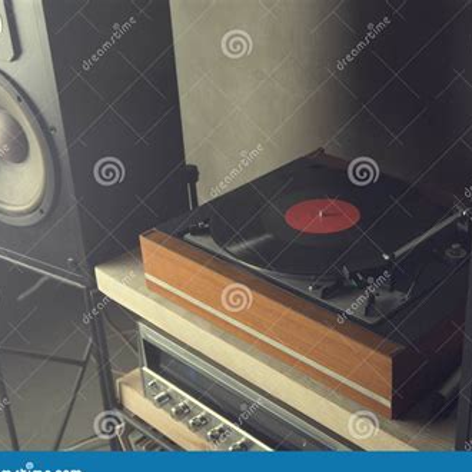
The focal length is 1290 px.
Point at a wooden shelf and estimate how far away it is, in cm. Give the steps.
Location: (262, 365)
Edge pixels: (96, 276), (451, 448)
Span in the image = sqrt((451 - 96)^2 + (448 - 276)^2) = 394 px
True span ≈ 48.9 cm
Distance from the camera = focal length * true span / span in the image = 1290 * 48.9 / 394 = 160.1 cm
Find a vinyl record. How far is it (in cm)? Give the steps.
Location: (318, 219)
Edge pixels: (212, 225), (441, 216)
Span in the image = sqrt((441 - 212)^2 + (225 - 216)^2) = 229 px
True span ≈ 29.0 cm
Distance from the camera = focal length * true span / span in the image = 1290 * 29.0 / 229 = 163.4 cm
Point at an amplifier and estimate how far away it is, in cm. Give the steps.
Location: (222, 404)
Edge pixels: (142, 361), (351, 449)
Span in the image = sqrt((351 - 142)^2 + (449 - 361)^2) = 227 px
True span ≈ 30.1 cm
Distance from the camera = focal length * true span / span in the image = 1290 * 30.1 / 227 = 171.1 cm
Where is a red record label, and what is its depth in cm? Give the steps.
Location: (322, 216)
Edge pixels: (285, 218), (361, 215)
Span in the image = sqrt((361 - 285)^2 + (218 - 215)^2) = 76 px
True span ≈ 9.7 cm
Distance from the camera = focal length * true span / span in the image = 1290 * 9.7 / 76 = 164.6 cm
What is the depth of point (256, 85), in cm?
202.7
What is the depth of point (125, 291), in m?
1.759
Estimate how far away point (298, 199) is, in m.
1.694
